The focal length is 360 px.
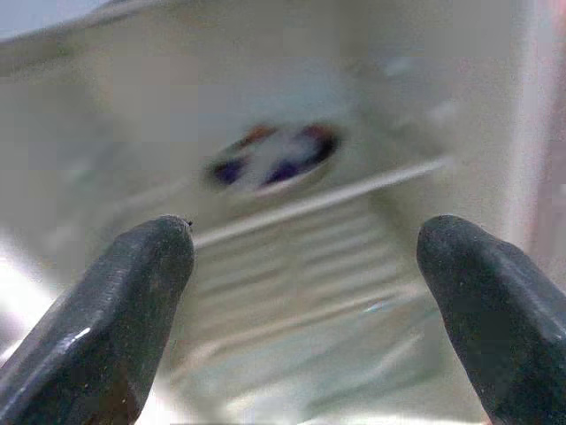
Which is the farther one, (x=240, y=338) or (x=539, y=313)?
(x=240, y=338)

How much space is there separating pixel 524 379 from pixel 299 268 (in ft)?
1.57

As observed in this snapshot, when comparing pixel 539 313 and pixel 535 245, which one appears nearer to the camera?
pixel 539 313

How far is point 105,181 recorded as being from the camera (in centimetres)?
45.0

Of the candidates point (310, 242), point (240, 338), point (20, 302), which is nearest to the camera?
point (20, 302)

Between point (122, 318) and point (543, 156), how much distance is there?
0.30 metres

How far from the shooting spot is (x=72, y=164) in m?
0.39

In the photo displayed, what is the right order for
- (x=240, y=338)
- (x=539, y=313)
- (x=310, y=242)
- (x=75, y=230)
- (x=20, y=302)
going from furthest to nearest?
1. (x=310, y=242)
2. (x=240, y=338)
3. (x=75, y=230)
4. (x=20, y=302)
5. (x=539, y=313)

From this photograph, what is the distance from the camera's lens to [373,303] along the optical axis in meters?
0.48

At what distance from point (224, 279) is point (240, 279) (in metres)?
0.03

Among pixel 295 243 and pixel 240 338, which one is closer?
pixel 240 338

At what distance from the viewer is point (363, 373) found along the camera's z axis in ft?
1.90

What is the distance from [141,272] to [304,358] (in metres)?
0.50

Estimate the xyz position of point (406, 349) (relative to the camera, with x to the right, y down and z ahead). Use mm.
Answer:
(191, 221, 566)

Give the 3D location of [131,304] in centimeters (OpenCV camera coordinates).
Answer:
(-2.8, 1.7, 6.5)

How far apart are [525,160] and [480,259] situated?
0.26 m

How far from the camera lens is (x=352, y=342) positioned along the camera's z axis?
52.7 centimetres

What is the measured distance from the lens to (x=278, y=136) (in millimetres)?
461

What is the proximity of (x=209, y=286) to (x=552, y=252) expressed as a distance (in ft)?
1.42

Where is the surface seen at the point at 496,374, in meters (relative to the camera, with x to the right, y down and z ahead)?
(0.041, 0.032, 0.069)

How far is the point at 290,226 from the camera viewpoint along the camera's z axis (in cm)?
61.8

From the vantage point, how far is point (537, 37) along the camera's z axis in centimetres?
22.7

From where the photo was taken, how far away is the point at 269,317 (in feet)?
1.58
